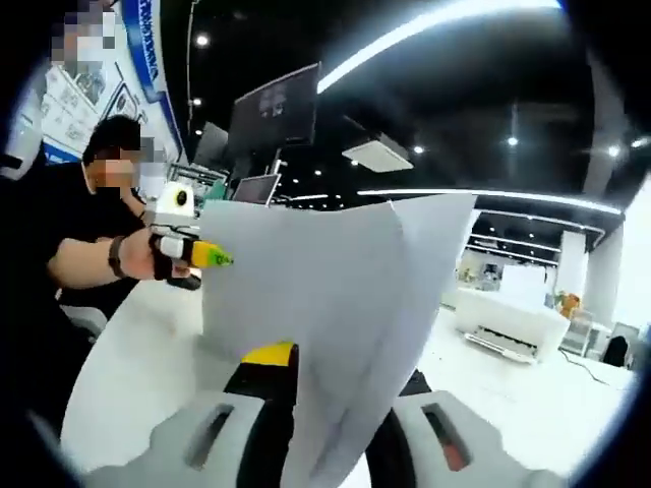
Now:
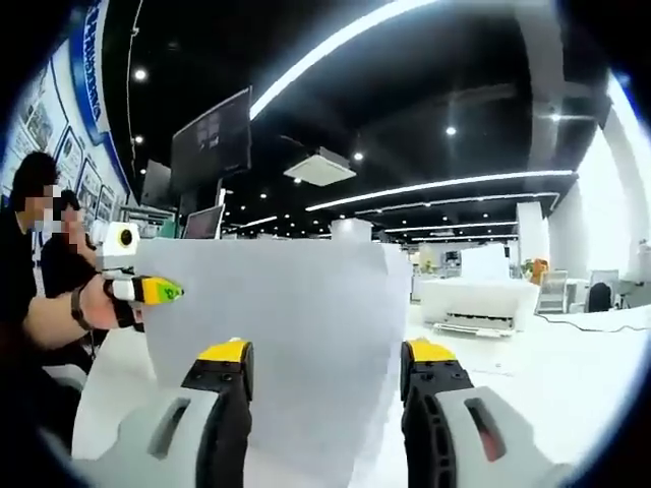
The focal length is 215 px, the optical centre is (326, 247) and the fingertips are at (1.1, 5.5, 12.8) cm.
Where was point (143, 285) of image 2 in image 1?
[194, 246]
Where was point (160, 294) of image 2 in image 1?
[209, 258]
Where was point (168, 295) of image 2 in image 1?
[217, 261]
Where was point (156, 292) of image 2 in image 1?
[205, 255]
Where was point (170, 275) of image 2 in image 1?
[220, 240]
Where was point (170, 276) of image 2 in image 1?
[220, 241]
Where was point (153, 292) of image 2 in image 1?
[202, 255]
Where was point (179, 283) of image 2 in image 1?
[229, 250]
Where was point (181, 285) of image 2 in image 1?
[231, 253]
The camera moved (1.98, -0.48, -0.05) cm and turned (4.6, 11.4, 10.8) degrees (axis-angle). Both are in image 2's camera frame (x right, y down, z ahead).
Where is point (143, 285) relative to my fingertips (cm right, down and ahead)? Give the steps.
In image 1: (194, 246)
Lens distortion: too large to triangulate
Depth by eye ≈ 16.1 cm
Right of the camera ≈ -19.0 cm
Down from the camera ≈ 4.0 cm
From the fingertips = (right, down, depth) - fingertips = (-19.0, 4.0, 16.1) - (1.1, 5.5, 12.8) = (-20.1, -1.5, 3.3) cm
If I closed now, would that point be between the fingertips? no
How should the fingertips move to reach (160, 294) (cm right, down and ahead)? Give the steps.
In image 1: (209, 258)
Lens distortion: too large to triangulate
Depth by eye ≈ 17.1 cm
Right of the camera ≈ -17.4 cm
Down from the camera ≈ 5.0 cm
From the fingertips = (right, down, depth) - fingertips = (-17.4, 5.0, 17.1) - (1.1, 5.5, 12.8) = (-18.5, -0.5, 4.3) cm
If I closed now, would that point be between the fingertips? no
